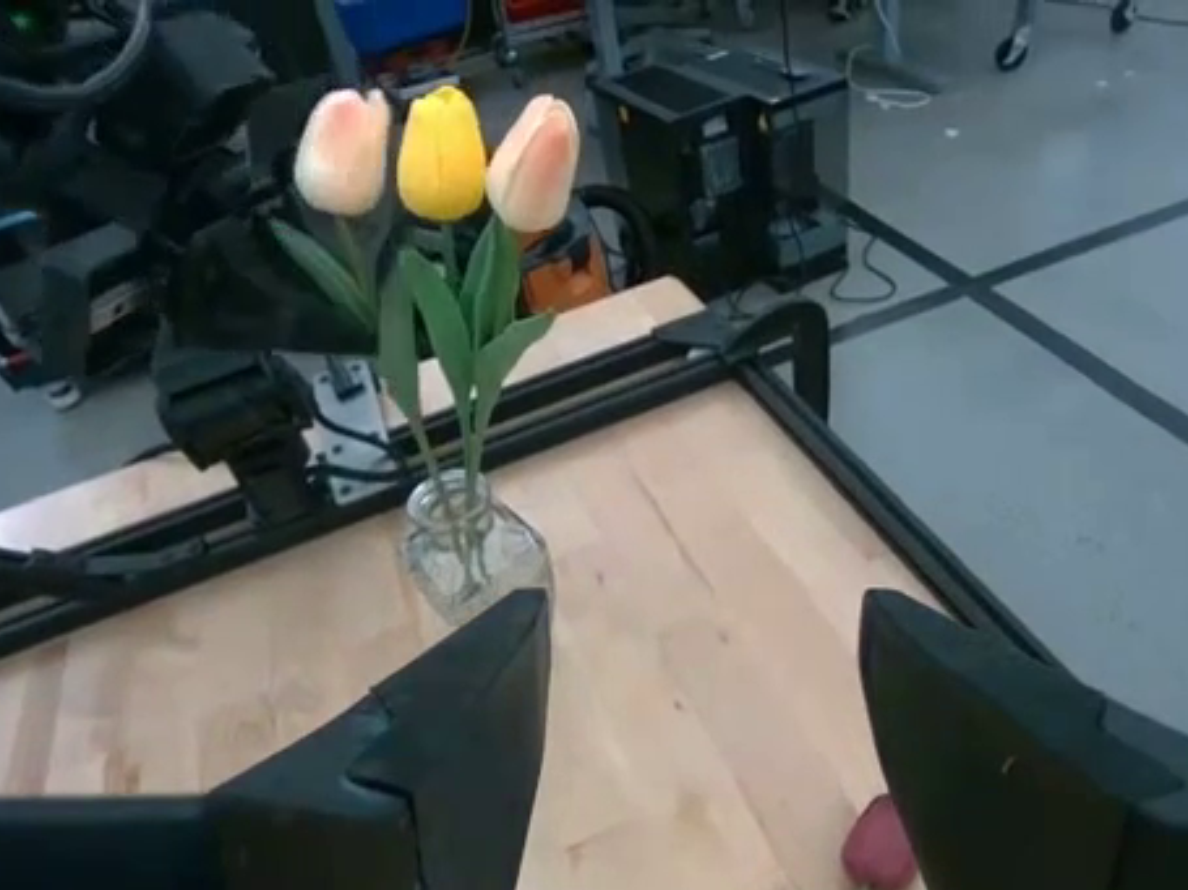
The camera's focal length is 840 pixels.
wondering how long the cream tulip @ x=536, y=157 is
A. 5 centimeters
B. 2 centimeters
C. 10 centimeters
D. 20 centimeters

A.

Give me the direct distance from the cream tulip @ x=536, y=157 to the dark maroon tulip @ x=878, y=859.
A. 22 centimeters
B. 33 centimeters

B.

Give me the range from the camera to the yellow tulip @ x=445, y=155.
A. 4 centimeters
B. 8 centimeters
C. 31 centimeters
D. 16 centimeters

C.

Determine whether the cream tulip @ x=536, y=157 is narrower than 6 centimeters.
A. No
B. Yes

B.

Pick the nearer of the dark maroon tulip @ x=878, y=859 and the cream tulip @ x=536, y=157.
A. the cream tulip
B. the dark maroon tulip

A.

